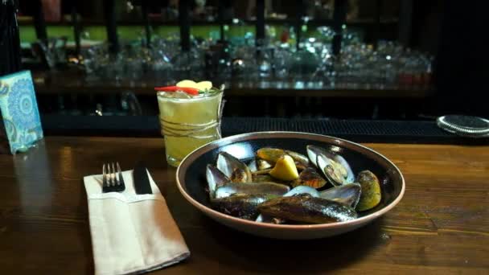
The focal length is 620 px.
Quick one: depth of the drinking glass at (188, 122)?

80.5 cm.

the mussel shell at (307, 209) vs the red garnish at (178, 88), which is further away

The red garnish.

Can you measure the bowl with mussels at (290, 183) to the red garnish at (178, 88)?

20.0 cm.

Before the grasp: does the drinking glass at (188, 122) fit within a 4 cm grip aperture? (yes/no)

No.

